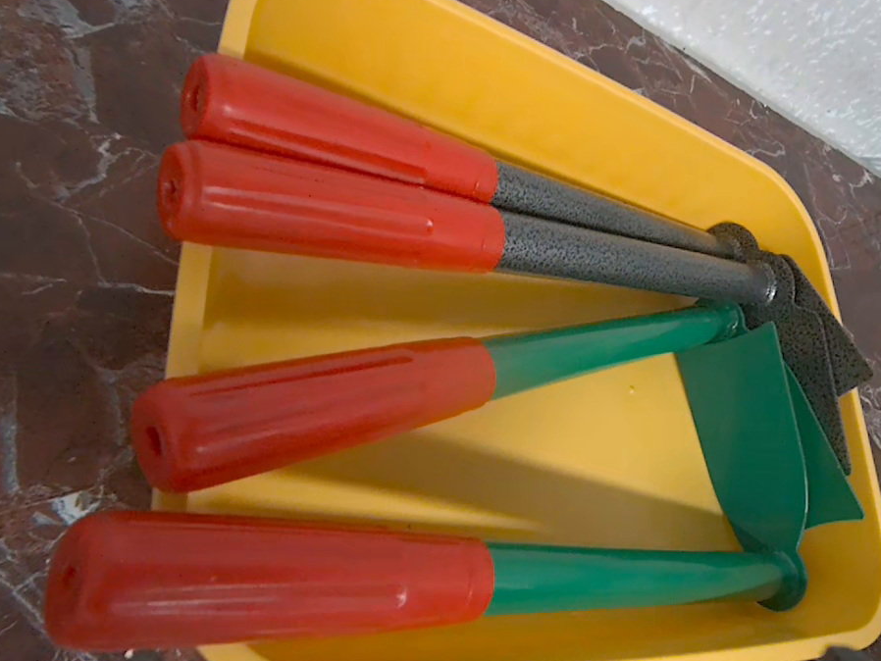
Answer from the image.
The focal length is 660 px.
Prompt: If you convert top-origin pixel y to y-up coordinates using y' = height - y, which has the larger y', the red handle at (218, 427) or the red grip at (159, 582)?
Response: the red handle

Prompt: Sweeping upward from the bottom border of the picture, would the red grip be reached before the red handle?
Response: yes

